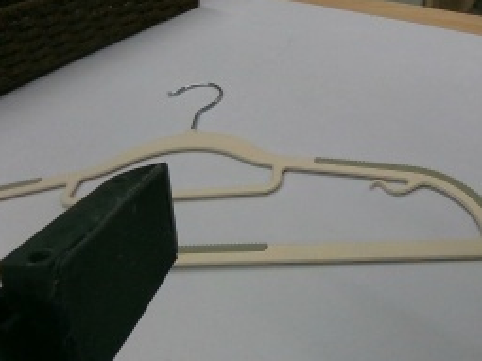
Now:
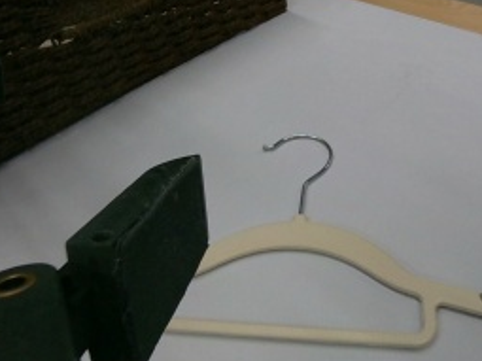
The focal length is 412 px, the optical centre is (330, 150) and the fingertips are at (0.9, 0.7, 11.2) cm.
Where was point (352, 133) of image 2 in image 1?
[243, 80]
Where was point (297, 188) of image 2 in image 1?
[192, 115]
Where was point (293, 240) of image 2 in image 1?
[184, 144]
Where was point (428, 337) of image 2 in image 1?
[272, 185]
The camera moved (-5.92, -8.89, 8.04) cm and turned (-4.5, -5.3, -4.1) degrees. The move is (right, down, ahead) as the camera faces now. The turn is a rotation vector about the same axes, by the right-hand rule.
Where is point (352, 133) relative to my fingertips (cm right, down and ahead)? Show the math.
Match in image 1: (243, 80)
Lens distortion: small
Corrected for the turn = (243, 80) rotated by (4.5, 5.3, 4.1) degrees = (287, 43)
Disparity in y = 43 - 133 = -90 px
Pixels from centre = 43 - 150 = -107 px
Depth = (focal length * move down - pixels from centre * move ahead) / disparity = (412 * (-8.89) - (-107) * 8.04) / (-90) = (-3662.68 - (-860.28)) / (-90) = -2802.4 / (-90) = 31.1 cm
Right of the camera = (x - centre x) * depth / focal length = (352 - 330) * 31.1 / 412 = 1.7 cm
Down from the camera = (y - centre y) * depth / focal length = (133 - 150) * 31.1 / 412 = -1.3 cm
From the fingertips = (right, down, depth) - fingertips = (1.7, -1.3, 31.1) - (0.9, 0.7, 11.2) = (0.8, -2.0, 19.9) cm
Would the fingertips close on that exact spot? no
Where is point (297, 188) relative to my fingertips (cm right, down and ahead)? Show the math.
Match in image 1: (192, 115)
Lens distortion: small
Corrected for the turn = (192, 115) rotated by (4.5, 5.3, 4.1) degrees = (236, 75)
Disparity in y = 75 - 188 = -113 px
Pixels from centre = 75 - 150 = -75 px
Depth = (focal length * move down - pixels from centre * move ahead) / disparity = (412 * (-8.89) - (-75) * 8.04) / (-113) = (-3662.68 - (-603)) / (-113) = -3059.68 / (-113) = 27.1 cm
Right of the camera = (x - centre x) * depth / focal length = (297 - 330) * 27.1 / 412 = -2.2 cm
Down from the camera = (y - centre y) * depth / focal length = (188 - 150) * 27.1 / 412 = 2.5 cm
From the fingertips = (right, down, depth) - fingertips = (-2.2, 2.5, 27.1) - (0.9, 0.7, 11.2) = (-3.1, 1.8, 15.9) cm
Would the fingertips close on that exact spot? no
